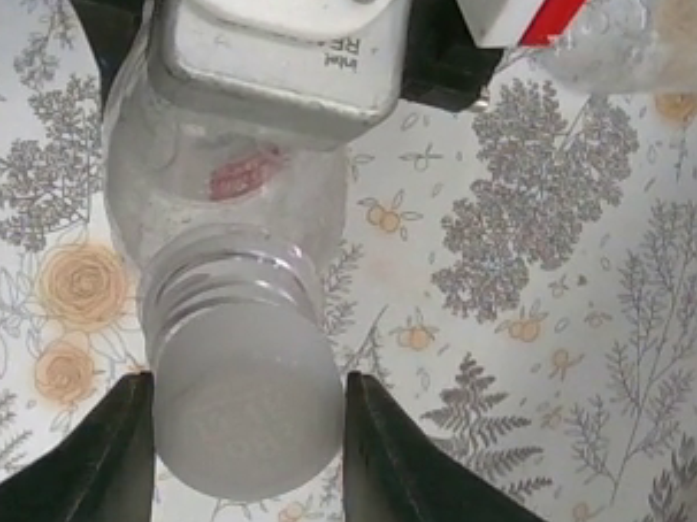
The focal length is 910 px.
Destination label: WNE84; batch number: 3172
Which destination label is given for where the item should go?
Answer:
The destination label is WNE84.
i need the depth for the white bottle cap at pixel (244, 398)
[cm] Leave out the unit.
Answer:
14.0
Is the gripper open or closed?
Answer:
Partly open, around the cap
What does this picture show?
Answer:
A gripper's two dark fingers are at either side of the pale cap of a clear container, above a white surface printed with flowers and leaves.
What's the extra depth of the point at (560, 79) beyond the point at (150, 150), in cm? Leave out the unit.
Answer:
27.9
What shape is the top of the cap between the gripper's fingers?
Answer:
Round
